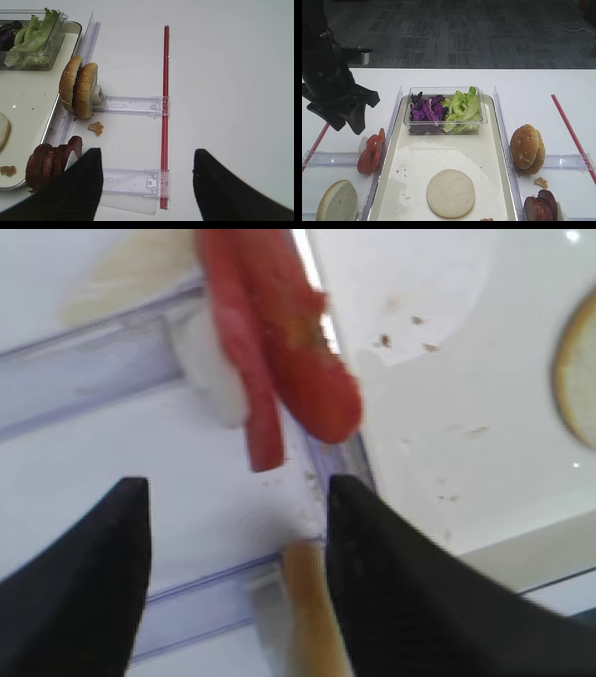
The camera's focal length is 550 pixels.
The tomato slices near column 274, row 375: left or right of the hand? right
Measure the sideways offset of the tray near column 405, row 289 from the jaws. I need it in mm. 69 mm to the right
What's the vertical misalignment between the gripper heading and the tray near column 405, row 289, seen in the wrist cam? I need it in mm. 25 mm up
From the tips of the fingers, how far forward along the approach axis is the tomato slices near column 274, row 375? I need it in mm. 70 mm
Along the approach direction, how far is the tray near column 405, row 289 past the fingertips? I need it in mm. 121 mm
